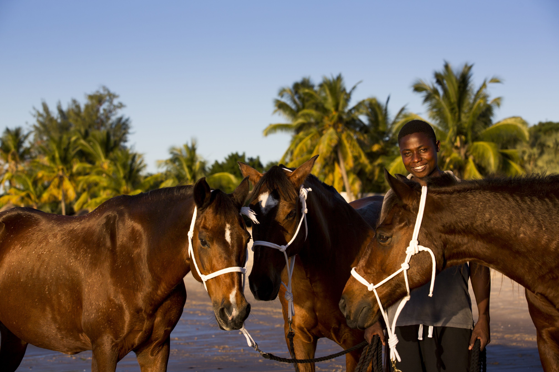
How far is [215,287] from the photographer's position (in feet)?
9.38

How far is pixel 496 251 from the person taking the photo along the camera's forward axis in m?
2.33

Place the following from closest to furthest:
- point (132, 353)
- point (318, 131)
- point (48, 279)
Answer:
1. point (48, 279)
2. point (132, 353)
3. point (318, 131)

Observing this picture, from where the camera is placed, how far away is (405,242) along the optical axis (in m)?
2.37

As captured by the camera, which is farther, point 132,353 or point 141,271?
point 132,353

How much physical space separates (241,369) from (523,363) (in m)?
3.40

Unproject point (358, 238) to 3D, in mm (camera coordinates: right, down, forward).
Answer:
(640, 422, 3729)

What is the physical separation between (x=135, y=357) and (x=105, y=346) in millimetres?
3572

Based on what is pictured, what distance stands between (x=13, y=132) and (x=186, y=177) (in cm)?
2402

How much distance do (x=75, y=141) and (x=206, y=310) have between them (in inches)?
1372

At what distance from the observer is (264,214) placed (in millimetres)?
3223

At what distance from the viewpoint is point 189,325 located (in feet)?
27.7

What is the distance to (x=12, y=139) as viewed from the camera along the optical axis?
139ft

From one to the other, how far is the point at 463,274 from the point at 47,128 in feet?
192

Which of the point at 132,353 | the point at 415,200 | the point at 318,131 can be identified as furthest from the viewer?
the point at 318,131

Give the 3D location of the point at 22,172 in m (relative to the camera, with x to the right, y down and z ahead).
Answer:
(-20.13, -1.04, 36.19)

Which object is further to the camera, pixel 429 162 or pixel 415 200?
pixel 429 162

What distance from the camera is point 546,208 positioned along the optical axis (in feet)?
7.45

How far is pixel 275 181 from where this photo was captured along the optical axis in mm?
3283

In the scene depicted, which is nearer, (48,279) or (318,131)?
(48,279)

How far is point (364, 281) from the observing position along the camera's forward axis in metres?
2.48

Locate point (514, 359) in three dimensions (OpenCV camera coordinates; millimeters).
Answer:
(2947, 2181, 5797)

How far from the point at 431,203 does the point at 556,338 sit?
1.23 metres
